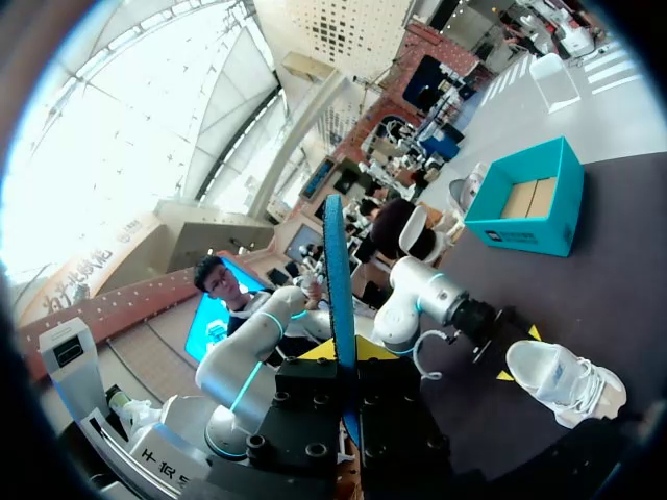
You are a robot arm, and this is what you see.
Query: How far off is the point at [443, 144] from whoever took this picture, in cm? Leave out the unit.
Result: 390
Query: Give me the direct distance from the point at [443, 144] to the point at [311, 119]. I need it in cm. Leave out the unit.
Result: 442
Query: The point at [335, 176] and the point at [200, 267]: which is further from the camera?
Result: point at [335, 176]
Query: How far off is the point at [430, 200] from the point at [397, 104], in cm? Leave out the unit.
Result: 374
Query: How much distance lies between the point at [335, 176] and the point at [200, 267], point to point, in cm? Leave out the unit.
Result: 628
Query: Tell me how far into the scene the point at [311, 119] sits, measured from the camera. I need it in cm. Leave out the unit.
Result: 607
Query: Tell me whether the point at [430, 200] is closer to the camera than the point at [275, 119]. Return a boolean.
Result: true
